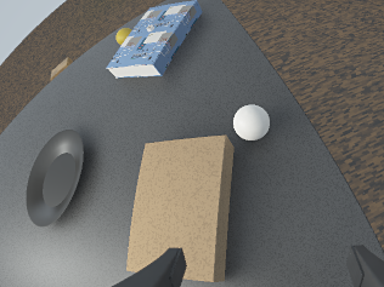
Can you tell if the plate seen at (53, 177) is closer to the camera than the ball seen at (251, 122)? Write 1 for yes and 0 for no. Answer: 0
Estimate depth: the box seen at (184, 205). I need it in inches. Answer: roughly 11.0 inches
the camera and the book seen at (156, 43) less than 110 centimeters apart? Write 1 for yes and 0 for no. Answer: 1
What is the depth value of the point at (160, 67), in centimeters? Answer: roughly 44.0 centimeters
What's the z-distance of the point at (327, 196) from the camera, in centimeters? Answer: roughly 24.8 centimeters
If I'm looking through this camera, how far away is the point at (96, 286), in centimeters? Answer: roughly 32.4 centimeters
